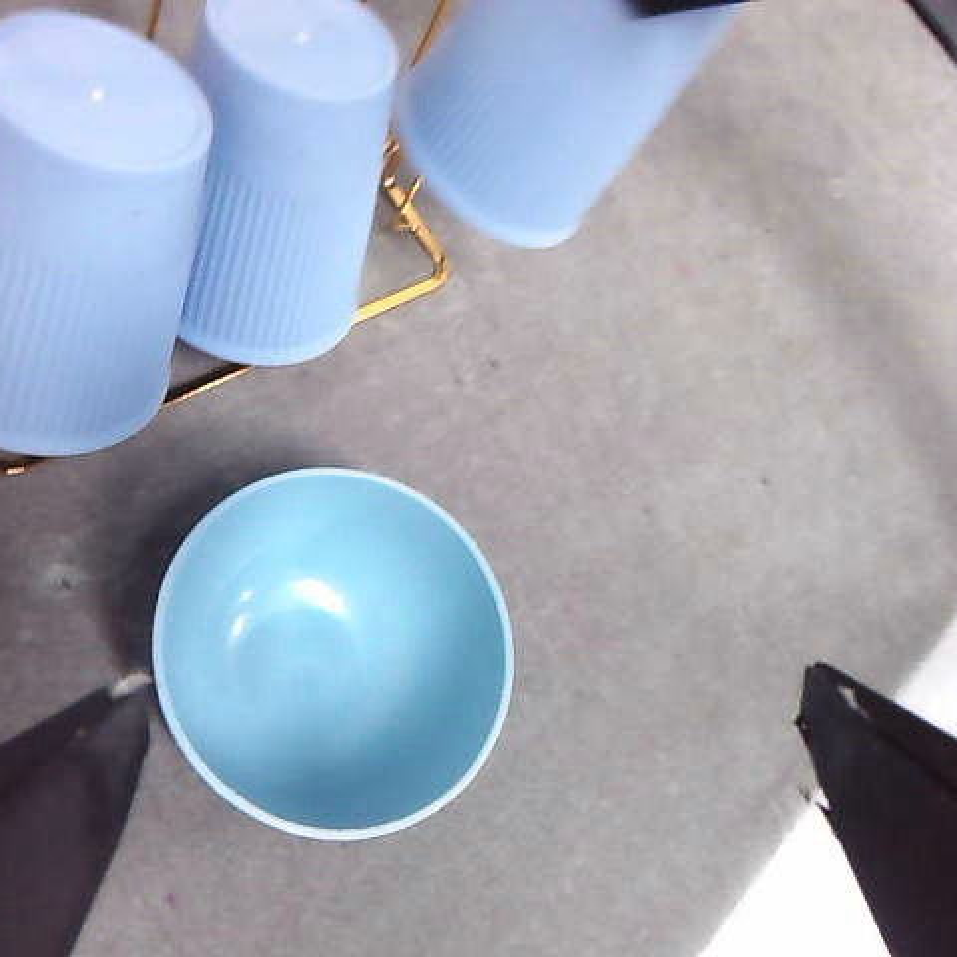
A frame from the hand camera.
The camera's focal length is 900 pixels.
Prompt: For alignment with the bowl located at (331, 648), would you move the gripper left or right?
Options: right | left
Response: left

